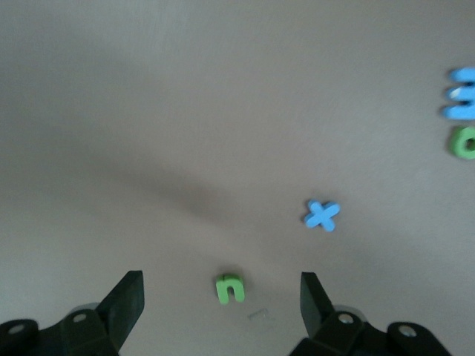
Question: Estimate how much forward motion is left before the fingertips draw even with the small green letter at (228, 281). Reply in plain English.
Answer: Projected onto the approach axis, the distance from the fingertips to the small green letter at (228, 281) comes to 8.5 cm.

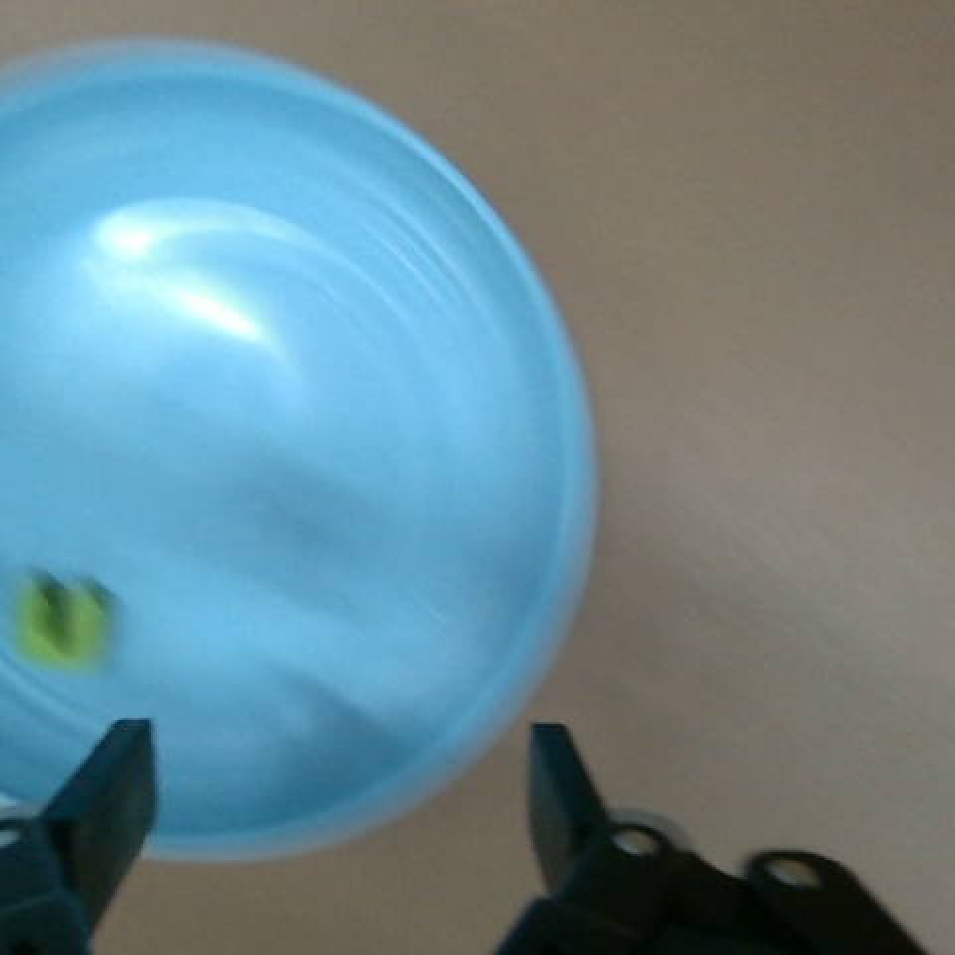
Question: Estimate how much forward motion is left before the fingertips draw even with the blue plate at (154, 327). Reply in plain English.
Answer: Projected onto the approach axis, the distance from the fingertips to the blue plate at (154, 327) comes to 4.7 cm.

